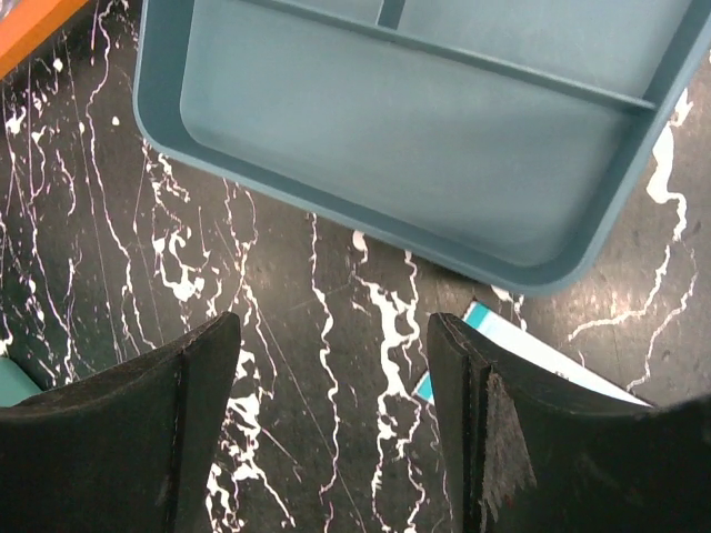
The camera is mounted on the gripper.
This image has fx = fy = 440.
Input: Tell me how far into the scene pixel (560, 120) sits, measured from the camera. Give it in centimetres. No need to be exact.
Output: Close to 17 centimetres.
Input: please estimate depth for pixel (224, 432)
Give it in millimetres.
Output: The depth is 282 millimetres.
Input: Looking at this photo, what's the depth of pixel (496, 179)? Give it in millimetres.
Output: About 188 millimetres from the camera.
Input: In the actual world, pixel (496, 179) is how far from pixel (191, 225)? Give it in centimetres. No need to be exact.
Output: My estimate is 17 centimetres.
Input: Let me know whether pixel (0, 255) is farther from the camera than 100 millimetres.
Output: yep
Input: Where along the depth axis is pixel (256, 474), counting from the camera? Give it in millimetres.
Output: Depth: 283 millimetres.
